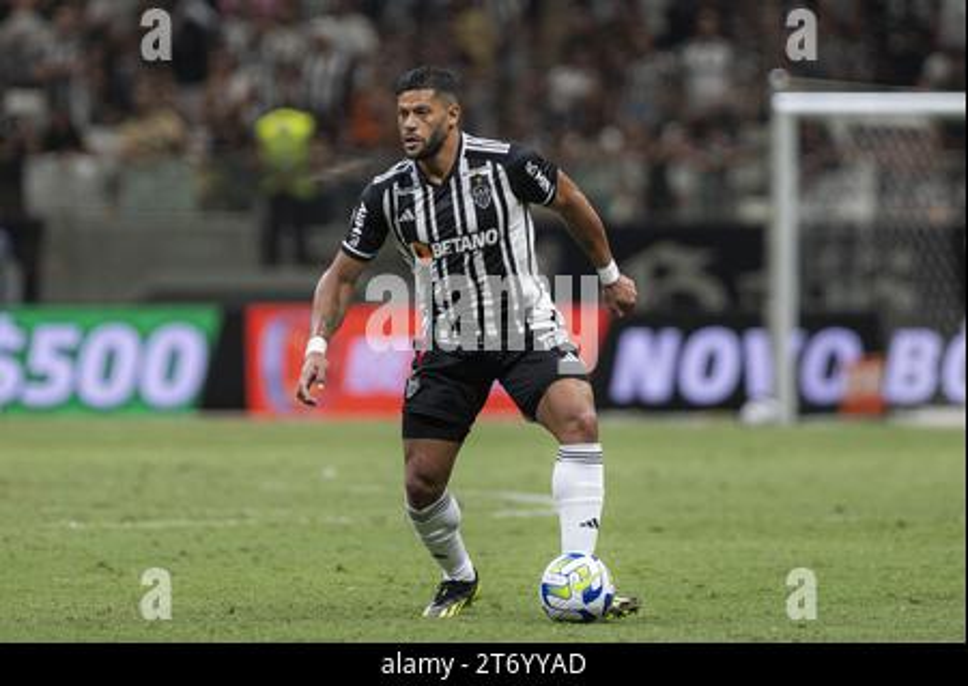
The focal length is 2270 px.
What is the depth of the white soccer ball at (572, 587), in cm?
935.9
